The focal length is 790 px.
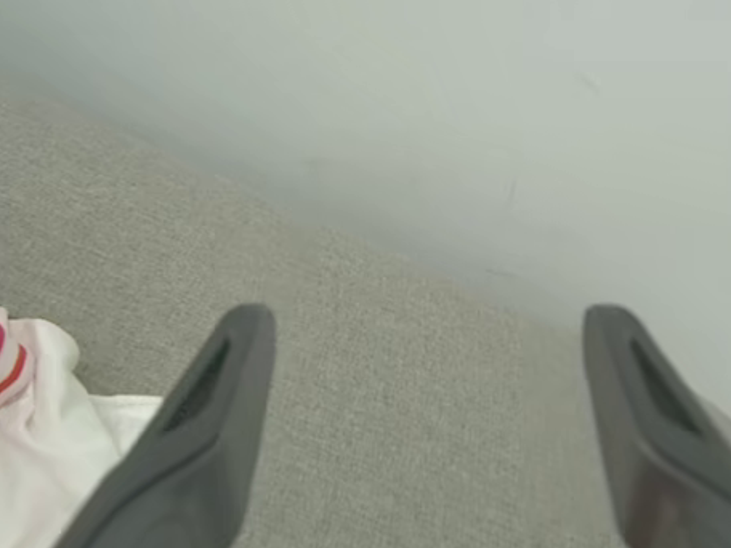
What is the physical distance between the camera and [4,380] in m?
0.279

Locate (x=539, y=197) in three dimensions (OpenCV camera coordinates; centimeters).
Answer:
(13.4, -5.9, 59.4)

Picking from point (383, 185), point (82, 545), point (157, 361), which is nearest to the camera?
point (82, 545)

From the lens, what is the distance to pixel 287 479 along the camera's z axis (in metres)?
0.313

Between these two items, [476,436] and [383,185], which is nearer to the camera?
[476,436]

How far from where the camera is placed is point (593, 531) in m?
0.354

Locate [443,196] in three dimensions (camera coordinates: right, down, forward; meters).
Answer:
(0.062, -0.062, 0.612)

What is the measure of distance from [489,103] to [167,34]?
238mm

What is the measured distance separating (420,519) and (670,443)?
0.844ft

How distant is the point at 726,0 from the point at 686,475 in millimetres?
481

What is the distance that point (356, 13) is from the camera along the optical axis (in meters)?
0.535

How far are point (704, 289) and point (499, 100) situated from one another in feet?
0.758

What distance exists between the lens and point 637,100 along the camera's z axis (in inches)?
20.71

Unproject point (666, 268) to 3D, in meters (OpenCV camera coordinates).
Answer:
(0.239, -0.005, 0.607)

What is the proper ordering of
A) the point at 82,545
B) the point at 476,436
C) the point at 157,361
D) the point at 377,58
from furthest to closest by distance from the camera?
the point at 377,58 → the point at 476,436 → the point at 157,361 → the point at 82,545

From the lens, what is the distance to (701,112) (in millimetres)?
521

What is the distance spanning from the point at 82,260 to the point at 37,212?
0.034 metres

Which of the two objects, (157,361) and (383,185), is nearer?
(157,361)

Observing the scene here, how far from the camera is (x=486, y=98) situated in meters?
0.552

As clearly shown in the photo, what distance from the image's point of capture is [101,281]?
0.347 meters

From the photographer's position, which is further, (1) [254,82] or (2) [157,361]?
(1) [254,82]

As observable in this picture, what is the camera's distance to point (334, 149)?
1.992 ft
